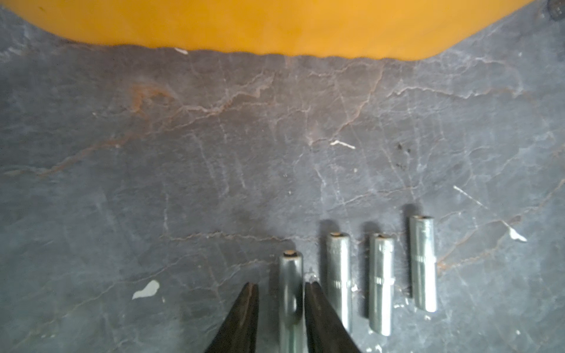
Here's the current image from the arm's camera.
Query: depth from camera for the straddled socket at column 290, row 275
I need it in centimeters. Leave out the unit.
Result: 9.3
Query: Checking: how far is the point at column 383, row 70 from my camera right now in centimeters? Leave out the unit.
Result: 11.4
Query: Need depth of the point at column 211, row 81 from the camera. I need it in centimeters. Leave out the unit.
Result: 9.6
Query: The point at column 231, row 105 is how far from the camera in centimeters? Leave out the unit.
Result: 9.8
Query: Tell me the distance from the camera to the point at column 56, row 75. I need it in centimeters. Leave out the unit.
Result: 8.4
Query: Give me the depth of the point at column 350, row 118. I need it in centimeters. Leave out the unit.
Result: 11.0
